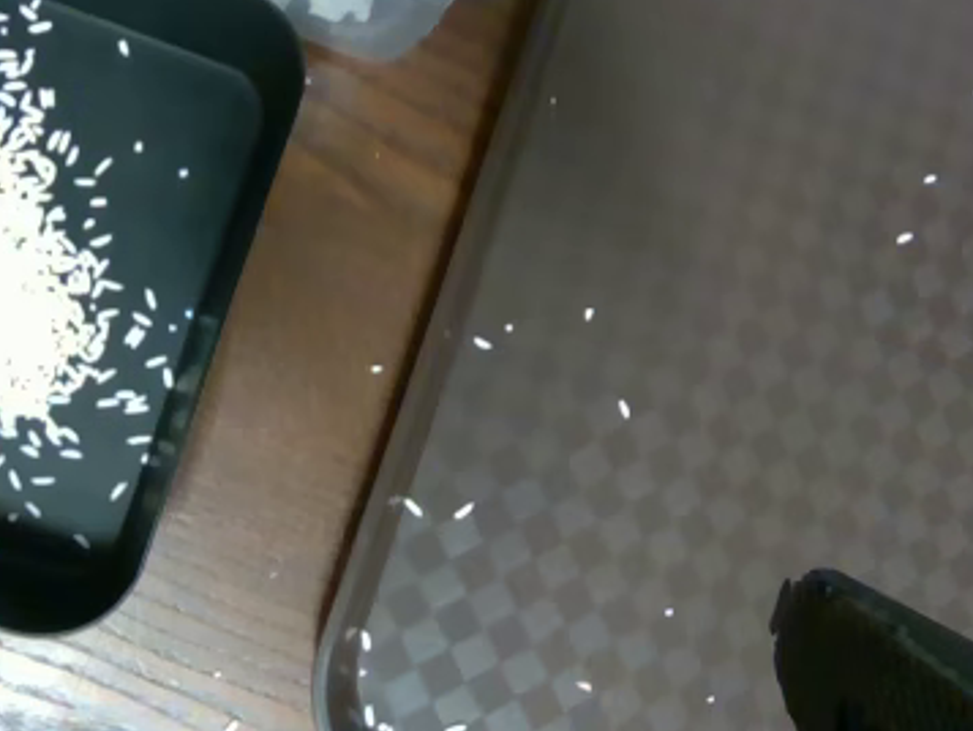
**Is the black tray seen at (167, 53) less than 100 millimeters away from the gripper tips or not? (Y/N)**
N.

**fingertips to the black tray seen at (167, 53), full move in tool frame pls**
Left: 61 millimeters, up: 21 millimeters, forward: 222 millimeters.

